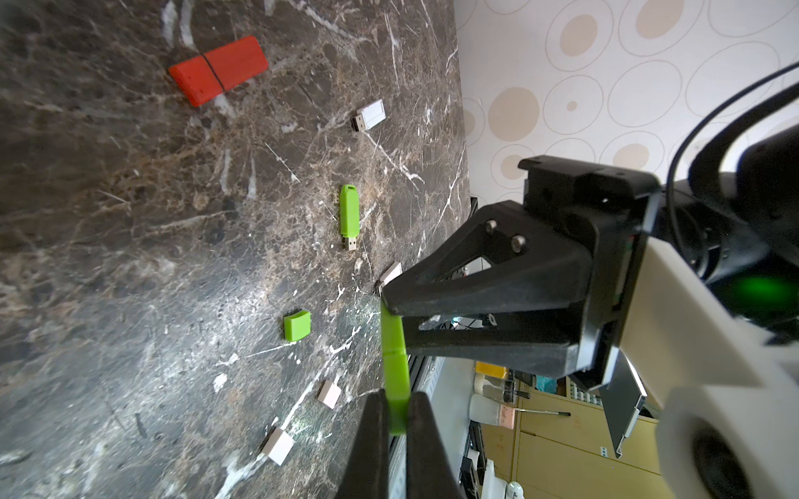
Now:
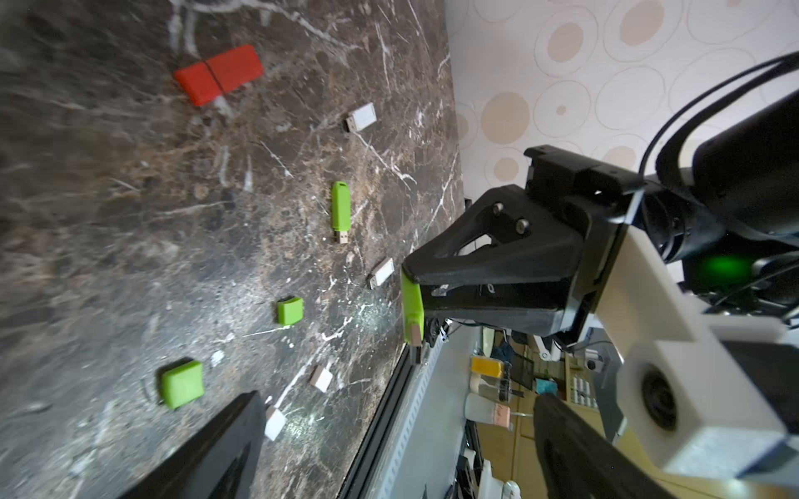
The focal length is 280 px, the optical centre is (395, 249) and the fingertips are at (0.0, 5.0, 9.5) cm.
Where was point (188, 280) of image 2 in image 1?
[187, 300]
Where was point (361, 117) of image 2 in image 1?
[370, 114]
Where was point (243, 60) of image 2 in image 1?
[246, 54]
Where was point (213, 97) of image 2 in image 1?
[213, 95]
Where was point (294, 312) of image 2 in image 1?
[301, 326]
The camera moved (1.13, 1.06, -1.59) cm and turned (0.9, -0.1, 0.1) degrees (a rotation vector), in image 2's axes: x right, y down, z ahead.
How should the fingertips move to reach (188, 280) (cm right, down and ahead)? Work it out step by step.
Same point in image 1: (187, 300)
Lens distortion: small
With the camera's turn undone = (187, 300) rotated by (-0.9, 0.1, -0.1) degrees = (187, 305)
Shift in y = 305 - 280 = 25 px
Pixels from centre = 305 - 249 = 56 px
Depth = (focal length * move down - pixels from centre * move ahead) / shift = (280 * 1.06 - 56 * (-1.59)) / 25 = (296.8 - (-89.04)) / 25 = 385.84 / 25 = 15.4 cm
Right of the camera = (x - centre x) * depth / focal length = (188 - 395) * 15.4 / 280 = -11.4 cm
Down from the camera = (y - centre y) * depth / focal length = (280 - 249) * 15.4 / 280 = 1.7 cm
From the fingertips = (right, down, depth) - fingertips = (-11.4, 1.7, 15.4) - (0.0, 5.0, 9.5) = (-11.4, -3.3, 5.9) cm
Between the fingers? no
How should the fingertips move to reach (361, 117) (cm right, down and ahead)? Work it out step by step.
Same point in image 1: (370, 114)
Lens distortion: small
With the camera's turn undone = (370, 114) rotated by (-0.9, 0.1, -0.1) degrees = (370, 119)
Shift in x = 370 - 361 = 9 px, too small to triangulate
Depth by eye ≈ 29.2 cm
Right of the camera ≈ -3.6 cm
Down from the camera ≈ -13.0 cm
From the fingertips = (right, down, depth) - fingertips = (-3.6, -13.0, 29.2) - (0.0, 5.0, 9.5) = (-3.6, -18.0, 19.7) cm
Between the fingers? no
